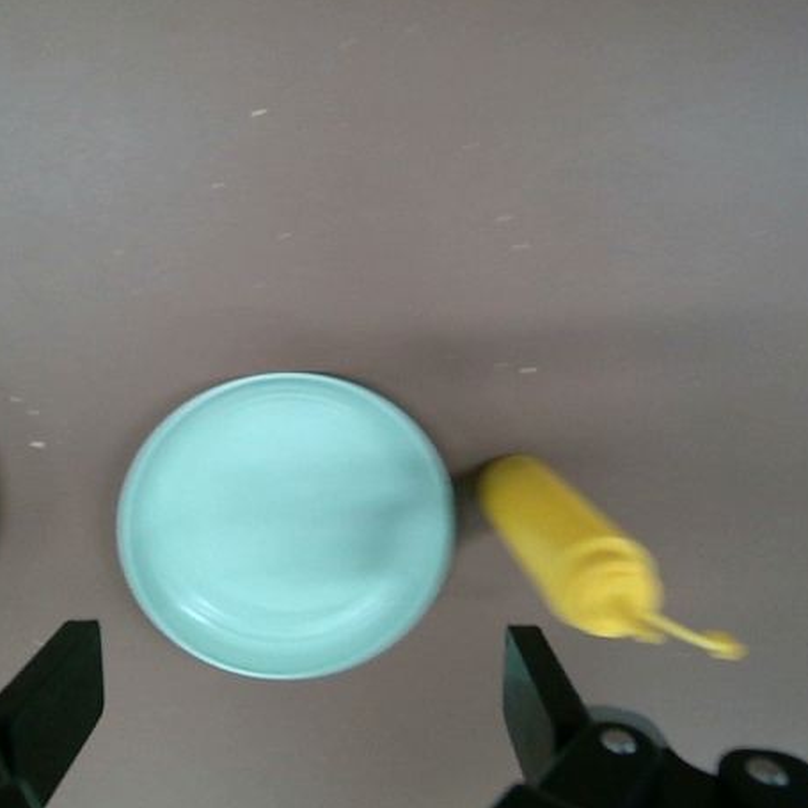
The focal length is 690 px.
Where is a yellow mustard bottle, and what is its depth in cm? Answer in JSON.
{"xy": [574, 567], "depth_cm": 31.4}
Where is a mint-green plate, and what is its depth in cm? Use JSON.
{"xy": [285, 522], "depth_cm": 43.9}
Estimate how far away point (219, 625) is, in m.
0.443
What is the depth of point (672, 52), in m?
0.406
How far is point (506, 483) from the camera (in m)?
0.413
